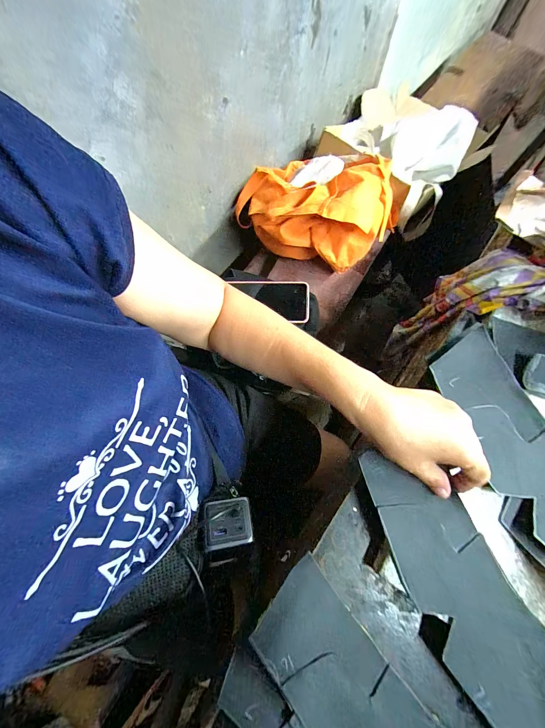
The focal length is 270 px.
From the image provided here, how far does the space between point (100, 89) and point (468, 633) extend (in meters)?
0.669

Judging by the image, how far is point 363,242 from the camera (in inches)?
19.84

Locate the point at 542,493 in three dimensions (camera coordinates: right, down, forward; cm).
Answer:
(25.6, 12.4, 26.4)

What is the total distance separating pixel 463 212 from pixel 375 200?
1.100 ft

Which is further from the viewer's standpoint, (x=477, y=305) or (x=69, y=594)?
(x=477, y=305)

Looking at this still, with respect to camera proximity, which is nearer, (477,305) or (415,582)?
(415,582)

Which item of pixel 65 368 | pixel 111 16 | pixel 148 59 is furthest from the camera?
pixel 148 59

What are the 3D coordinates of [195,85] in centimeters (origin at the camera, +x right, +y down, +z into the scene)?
(-11.4, -40.8, 40.5)

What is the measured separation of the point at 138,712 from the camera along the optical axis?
64.2 centimetres

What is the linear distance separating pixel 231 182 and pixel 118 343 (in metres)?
0.514

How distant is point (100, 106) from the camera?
1.081ft

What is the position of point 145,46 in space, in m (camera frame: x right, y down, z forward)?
(-0.154, -0.383, 0.333)

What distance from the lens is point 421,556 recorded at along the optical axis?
253mm

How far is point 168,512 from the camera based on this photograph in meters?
0.266

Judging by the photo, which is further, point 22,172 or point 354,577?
point 354,577

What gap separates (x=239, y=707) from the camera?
217 millimetres

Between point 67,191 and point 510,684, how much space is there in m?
0.472

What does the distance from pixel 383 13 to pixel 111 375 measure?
93.3cm

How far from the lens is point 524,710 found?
0.216m

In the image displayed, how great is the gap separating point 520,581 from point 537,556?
28mm

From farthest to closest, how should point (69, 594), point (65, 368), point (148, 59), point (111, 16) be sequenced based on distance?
point (148, 59)
point (111, 16)
point (69, 594)
point (65, 368)

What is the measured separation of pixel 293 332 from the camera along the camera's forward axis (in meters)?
0.292

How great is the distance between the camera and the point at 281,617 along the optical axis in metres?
0.228
